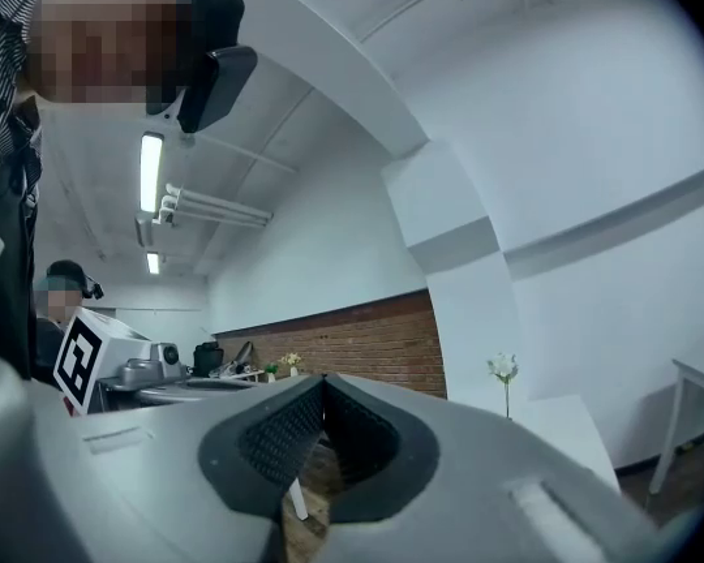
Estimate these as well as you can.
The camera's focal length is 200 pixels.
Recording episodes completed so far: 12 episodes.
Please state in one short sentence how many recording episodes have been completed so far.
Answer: So far, 12 episodes have been completed.
distance camera pixel (x=249, y=222)
Report lengths in feet. Answer in a sentence.
Answer: It's about 7.7 ft away.
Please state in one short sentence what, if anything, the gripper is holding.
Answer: The gripper is not holding anything.
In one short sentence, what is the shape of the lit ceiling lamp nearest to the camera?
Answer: The lamp has a long, narrow rectangular shape.
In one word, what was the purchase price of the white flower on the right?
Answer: Unknown
